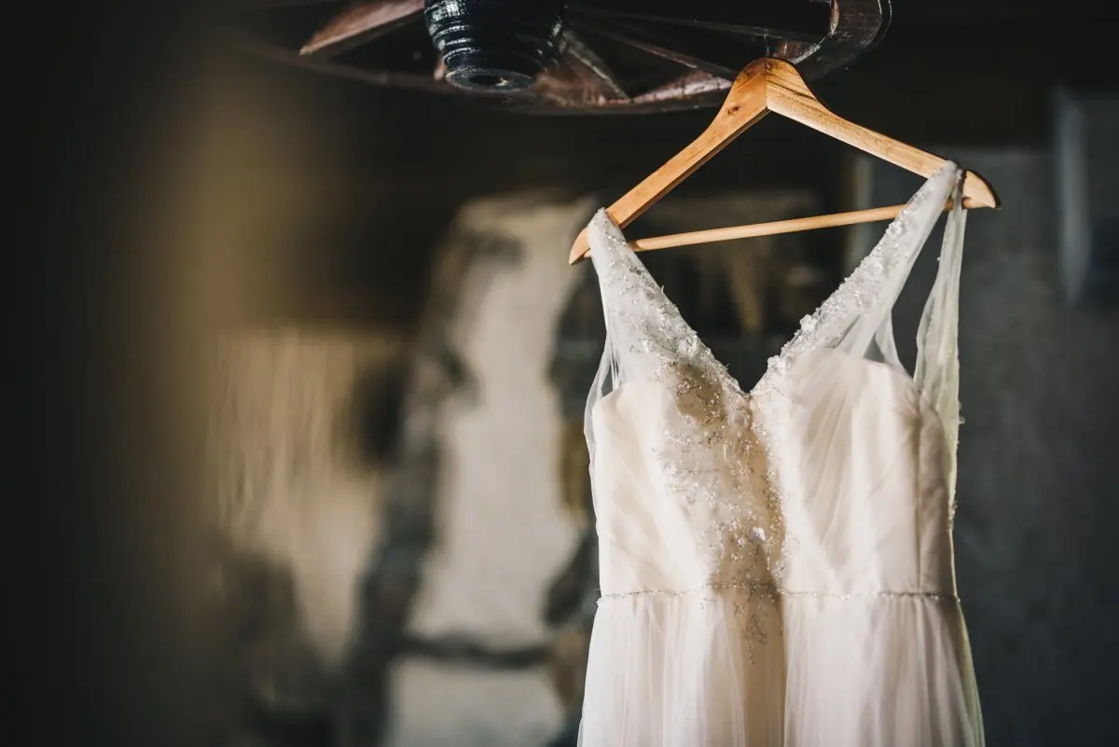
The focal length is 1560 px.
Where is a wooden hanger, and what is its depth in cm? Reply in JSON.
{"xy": [737, 121], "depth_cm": 164.1}
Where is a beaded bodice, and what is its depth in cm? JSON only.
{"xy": [781, 435], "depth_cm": 156.1}
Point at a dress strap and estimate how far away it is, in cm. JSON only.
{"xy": [873, 285], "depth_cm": 154.7}
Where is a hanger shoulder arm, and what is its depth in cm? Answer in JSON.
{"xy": [856, 134], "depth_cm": 157.1}
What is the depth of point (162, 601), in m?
1.91
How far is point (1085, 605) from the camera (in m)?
1.91
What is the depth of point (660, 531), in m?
1.59
